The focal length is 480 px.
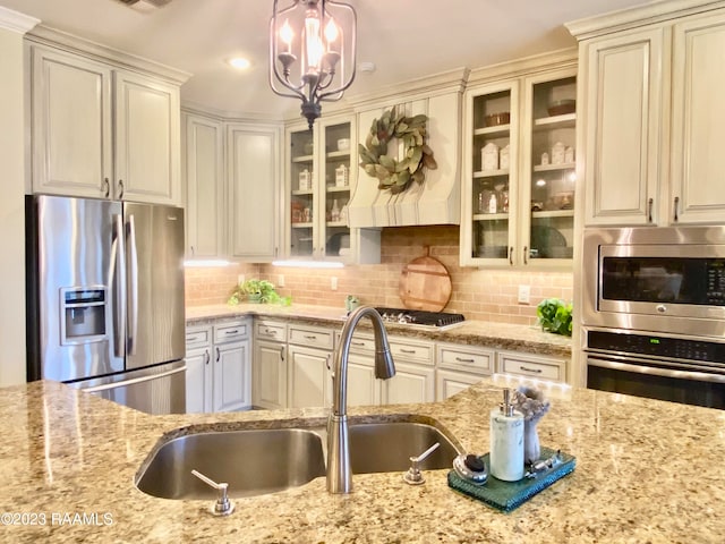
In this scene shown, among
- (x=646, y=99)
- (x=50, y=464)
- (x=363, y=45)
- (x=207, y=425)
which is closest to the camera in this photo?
(x=50, y=464)

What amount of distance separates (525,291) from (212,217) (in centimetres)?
252

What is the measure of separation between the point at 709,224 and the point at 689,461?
4.76ft

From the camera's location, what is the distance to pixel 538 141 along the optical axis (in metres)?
2.95

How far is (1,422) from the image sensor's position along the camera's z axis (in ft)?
4.39

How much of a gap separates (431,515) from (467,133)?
8.90ft

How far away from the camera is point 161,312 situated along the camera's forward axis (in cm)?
295

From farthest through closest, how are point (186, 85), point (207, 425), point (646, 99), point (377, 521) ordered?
point (186, 85) → point (646, 99) → point (207, 425) → point (377, 521)

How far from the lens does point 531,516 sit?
88 centimetres

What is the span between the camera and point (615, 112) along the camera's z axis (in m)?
2.34

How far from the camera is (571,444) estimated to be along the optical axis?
1.21 m

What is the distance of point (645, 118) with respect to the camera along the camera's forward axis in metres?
2.27

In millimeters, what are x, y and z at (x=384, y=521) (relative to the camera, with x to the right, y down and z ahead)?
(40, 451, 865)

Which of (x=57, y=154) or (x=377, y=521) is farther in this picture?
(x=57, y=154)

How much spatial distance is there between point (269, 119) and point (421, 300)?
205 centimetres

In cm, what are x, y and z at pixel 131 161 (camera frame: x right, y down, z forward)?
(-140, -67, 291)

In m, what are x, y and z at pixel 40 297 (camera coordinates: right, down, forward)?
(-1.63, 0.13, 2.42)

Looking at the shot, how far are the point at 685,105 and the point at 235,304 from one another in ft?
11.6

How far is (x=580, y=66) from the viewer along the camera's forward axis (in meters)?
2.46

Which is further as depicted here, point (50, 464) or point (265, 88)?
point (265, 88)

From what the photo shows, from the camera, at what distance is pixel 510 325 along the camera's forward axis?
3254mm

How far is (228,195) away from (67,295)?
1775 millimetres

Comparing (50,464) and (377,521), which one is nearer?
(377,521)
